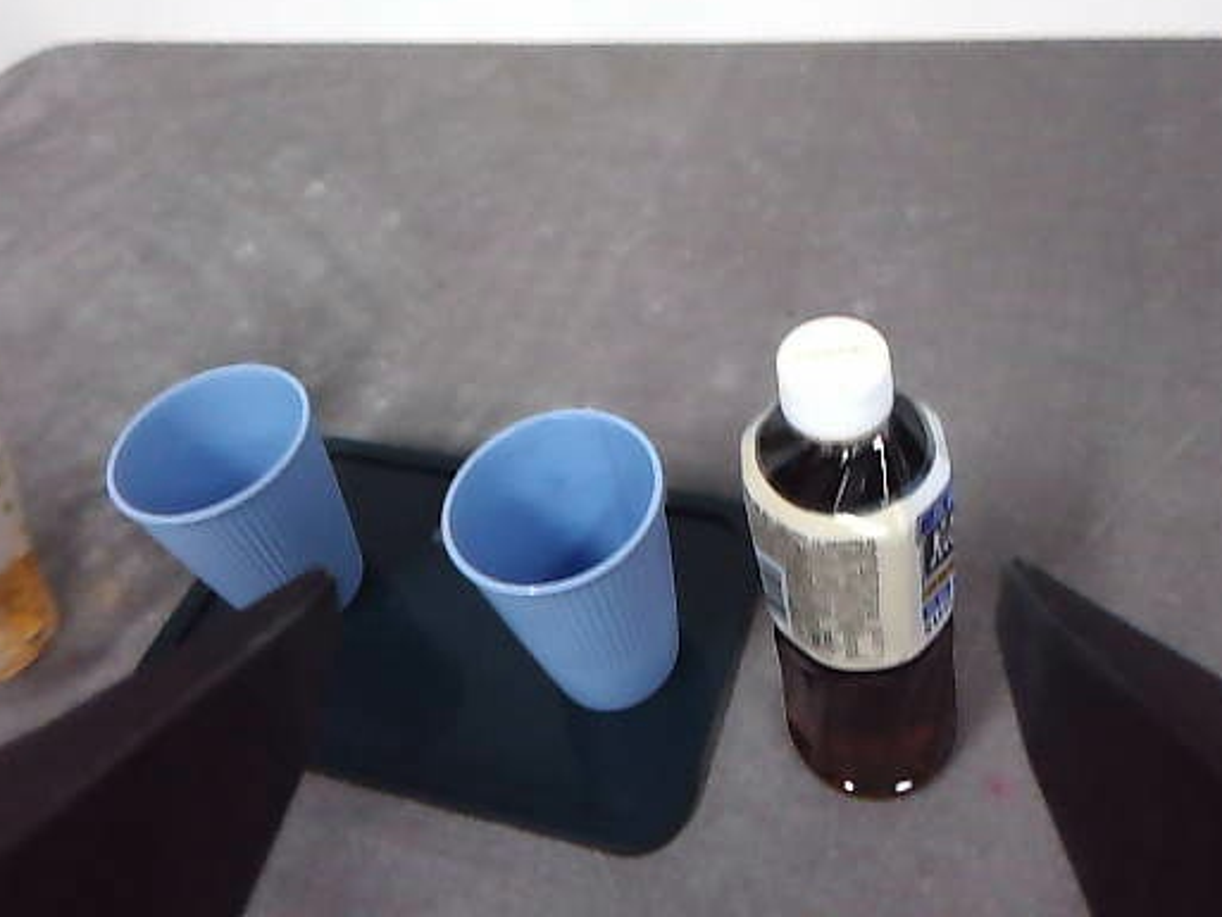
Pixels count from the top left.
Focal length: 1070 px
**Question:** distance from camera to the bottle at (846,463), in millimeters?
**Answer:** 292 millimeters.

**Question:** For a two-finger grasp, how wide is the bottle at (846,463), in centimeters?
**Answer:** 5.7 centimeters.

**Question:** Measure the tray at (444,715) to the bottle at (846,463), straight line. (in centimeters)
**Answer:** 24.9 centimeters.

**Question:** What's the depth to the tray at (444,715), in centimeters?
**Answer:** 45.3 centimeters.

